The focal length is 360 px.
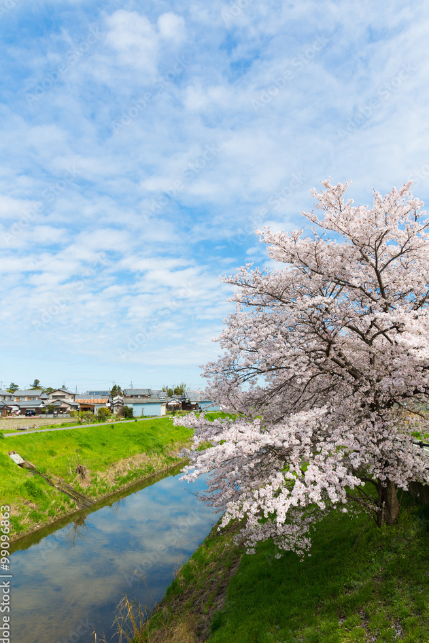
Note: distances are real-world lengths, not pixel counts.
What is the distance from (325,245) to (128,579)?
1766 centimetres

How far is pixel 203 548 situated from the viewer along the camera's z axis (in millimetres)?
19159

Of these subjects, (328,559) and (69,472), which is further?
(69,472)

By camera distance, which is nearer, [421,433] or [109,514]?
[421,433]

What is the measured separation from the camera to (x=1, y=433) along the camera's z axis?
32.0 meters

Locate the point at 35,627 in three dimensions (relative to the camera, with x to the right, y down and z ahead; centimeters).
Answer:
(-683, 1167, 1359)

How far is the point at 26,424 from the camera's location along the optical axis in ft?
184

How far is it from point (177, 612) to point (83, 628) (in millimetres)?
3622

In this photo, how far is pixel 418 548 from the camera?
34.5ft

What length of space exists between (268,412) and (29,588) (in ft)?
46.4

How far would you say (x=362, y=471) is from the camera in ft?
42.0

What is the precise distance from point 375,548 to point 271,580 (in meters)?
3.93

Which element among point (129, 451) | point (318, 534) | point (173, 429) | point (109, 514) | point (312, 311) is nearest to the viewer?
point (312, 311)

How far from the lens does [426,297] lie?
1200 cm

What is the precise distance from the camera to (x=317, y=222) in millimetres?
12784

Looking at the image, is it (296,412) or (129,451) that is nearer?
(296,412)

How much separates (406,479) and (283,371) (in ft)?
16.9

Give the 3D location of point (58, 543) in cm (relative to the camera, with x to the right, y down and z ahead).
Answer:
(-917, 1307, 2098)

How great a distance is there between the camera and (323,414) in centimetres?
1015

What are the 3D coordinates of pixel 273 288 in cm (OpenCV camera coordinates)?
(212, -116, 1271)

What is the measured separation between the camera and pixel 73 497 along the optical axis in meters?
27.0

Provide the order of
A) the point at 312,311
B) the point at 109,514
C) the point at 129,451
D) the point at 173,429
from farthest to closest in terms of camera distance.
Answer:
1. the point at 173,429
2. the point at 129,451
3. the point at 109,514
4. the point at 312,311

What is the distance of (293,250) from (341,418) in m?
5.79
